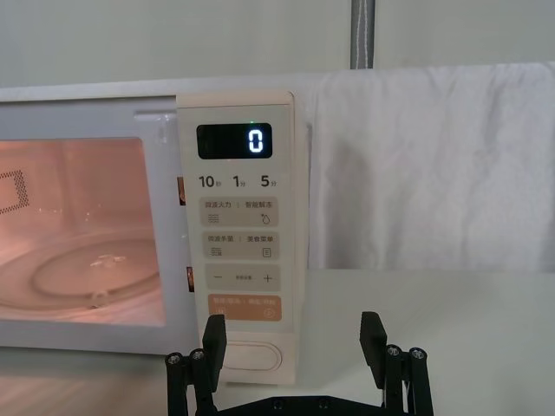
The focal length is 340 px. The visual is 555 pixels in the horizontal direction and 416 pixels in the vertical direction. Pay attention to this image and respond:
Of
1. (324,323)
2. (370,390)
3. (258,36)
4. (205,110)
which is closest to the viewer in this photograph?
(205,110)

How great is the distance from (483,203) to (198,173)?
51.3 cm

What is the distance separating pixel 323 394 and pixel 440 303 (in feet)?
0.713

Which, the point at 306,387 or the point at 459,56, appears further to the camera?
the point at 459,56

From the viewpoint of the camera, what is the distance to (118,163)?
22.34 inches

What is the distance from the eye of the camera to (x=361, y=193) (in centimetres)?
58.4

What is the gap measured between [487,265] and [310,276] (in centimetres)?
32.9

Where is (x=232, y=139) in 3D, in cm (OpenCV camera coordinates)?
(-3.0, -4.8, 23.4)

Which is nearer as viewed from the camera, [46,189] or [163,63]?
[46,189]

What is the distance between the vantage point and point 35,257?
1.524ft

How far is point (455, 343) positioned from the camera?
357 millimetres

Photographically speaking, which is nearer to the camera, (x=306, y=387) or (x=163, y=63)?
(x=306, y=387)

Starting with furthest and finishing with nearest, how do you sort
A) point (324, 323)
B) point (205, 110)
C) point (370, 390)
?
point (324, 323)
point (370, 390)
point (205, 110)

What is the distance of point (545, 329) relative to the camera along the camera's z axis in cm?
37.4

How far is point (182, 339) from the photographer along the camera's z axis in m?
0.286

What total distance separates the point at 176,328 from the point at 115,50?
640 mm

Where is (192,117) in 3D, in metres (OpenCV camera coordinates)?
(-0.058, -0.063, 0.232)

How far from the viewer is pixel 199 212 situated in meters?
0.252

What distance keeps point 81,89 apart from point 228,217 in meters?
0.521

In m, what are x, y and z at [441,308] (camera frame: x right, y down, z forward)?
(0.205, 0.122, 0.421)

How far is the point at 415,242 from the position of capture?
59.4 centimetres

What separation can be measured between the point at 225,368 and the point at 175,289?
0.082 meters

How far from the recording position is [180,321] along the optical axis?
11.05 inches
